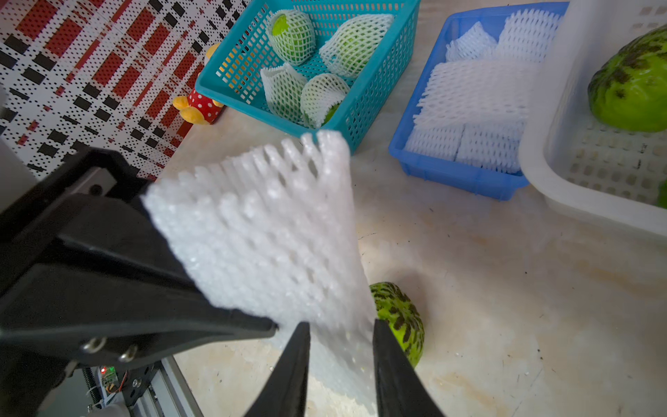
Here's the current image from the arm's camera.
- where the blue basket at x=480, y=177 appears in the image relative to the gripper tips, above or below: above
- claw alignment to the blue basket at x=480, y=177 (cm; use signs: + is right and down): +13.2, -1.3
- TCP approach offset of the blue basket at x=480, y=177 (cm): 14.2
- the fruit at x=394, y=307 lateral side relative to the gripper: right
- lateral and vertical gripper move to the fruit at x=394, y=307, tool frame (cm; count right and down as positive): +5.0, +7.8
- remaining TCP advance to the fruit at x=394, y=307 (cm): 8.3
